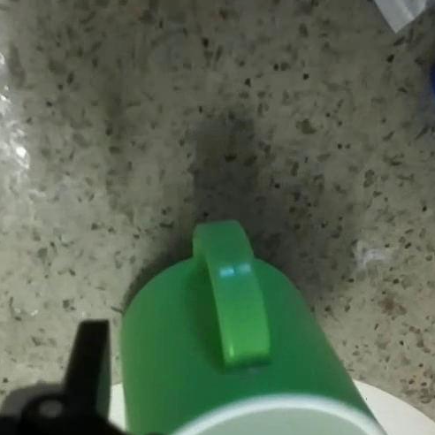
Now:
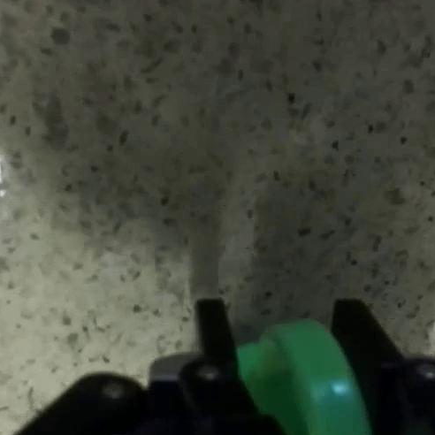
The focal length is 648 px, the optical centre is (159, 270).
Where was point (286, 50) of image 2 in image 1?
[196, 2]
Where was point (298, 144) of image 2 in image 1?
[215, 81]
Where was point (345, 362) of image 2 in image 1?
moved
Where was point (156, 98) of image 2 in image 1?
[93, 44]
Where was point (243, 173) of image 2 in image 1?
[172, 107]
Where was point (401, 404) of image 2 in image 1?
on the gripper
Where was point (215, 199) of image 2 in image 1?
[150, 129]
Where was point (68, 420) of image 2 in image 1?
on the gripper
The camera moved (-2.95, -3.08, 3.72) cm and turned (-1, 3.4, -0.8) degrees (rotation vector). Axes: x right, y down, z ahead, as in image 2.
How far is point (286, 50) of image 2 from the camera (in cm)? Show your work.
Match in image 1: (196, 2)
Lens distortion: small
With the camera's turn undone = (196, 2) rotated by (1, -3.4, 0.8) degrees = (161, -11)
Parallax in x = 161 - 286 = -125 px
Pixels from centre = 161 - 159 = 2 px
Depth = (focal length * move right - pixels from centre * move ahead) / parallax = (648 * (-2.95) - 2 * 3.72) / (-125) = (-1911.6 - 7.44) / (-125) = -1919.04 / (-125) = 15.4 cm
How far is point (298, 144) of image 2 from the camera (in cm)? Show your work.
Match in image 1: (215, 81)
Lens distortion: small
With the camera's turn undone = (215, 81) rotated by (1, -3.4, 0.8) degrees = (179, 70)
Parallax in x = 179 - 298 = -119 px
Pixels from centre = 179 - 159 = 20 px
Depth = (focal length * move right - pixels from centre * move ahead) / parallax = (648 * (-2.95) - 20 * 3.72) / (-119) = (-1911.6 - 74.4) / (-119) = -1986 / (-119) = 16.7 cm
